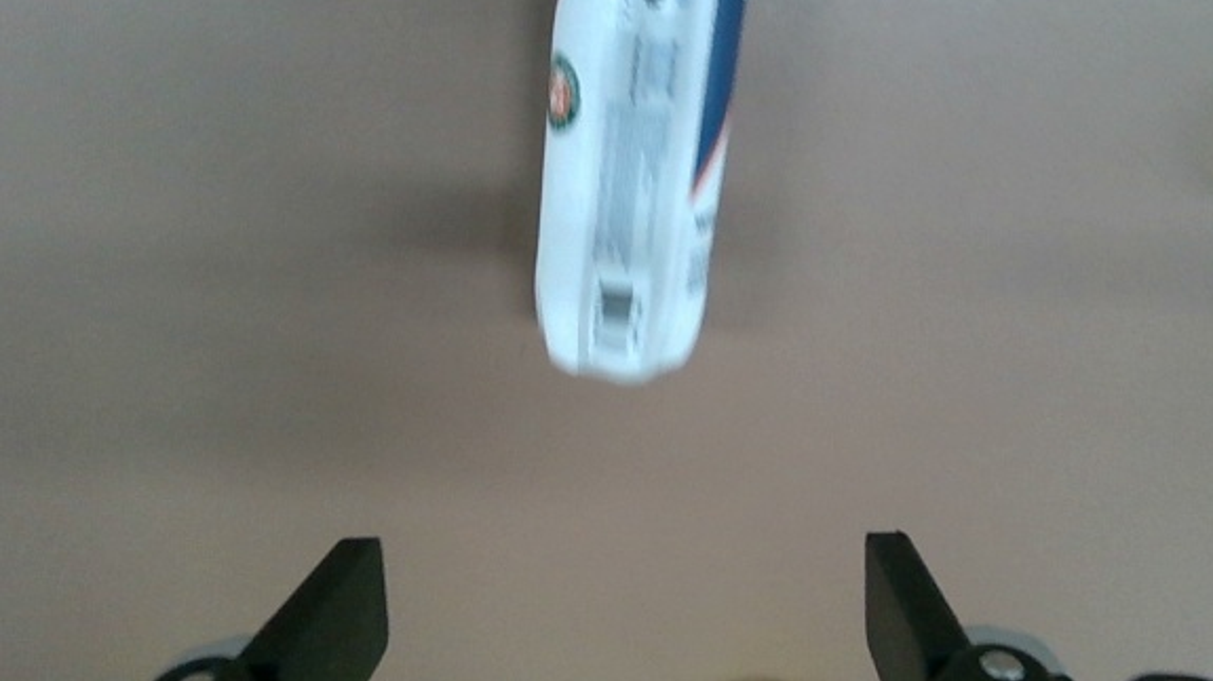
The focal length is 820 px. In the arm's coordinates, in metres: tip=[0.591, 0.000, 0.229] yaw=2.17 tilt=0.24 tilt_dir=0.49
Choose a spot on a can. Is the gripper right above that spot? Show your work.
Can: pixel (638, 100)
Going straight down, the gripper lands at: (658, 253)
Error right in the picture ≈ -0.005 m
Error up in the picture ≈ 0.062 m
Picture right, in the arm's axes = (cos(yaw), sin(yaw)) = (cos(2.17), sin(2.17)) = (-0.564, 0.826)
Picture up, in the arm's axes = (-sin(yaw), cos(yaw)) = (-0.826, -0.564)
Move = error right × picture right + error up × picture up = -0.005 × (-0.564, 0.826) + 0.062 × (-0.826, -0.564) = (-0.048, -0.039) m
New position = tip + move = (0.591, 0.000) + (-0.048, -0.039) = (0.543, -0.039) m
Length of the move = √((-0.048)² + (-0.039)²) = 0.062 m
Lined up (within 0.02 m)? 0.062 ≥ 0.02, so no
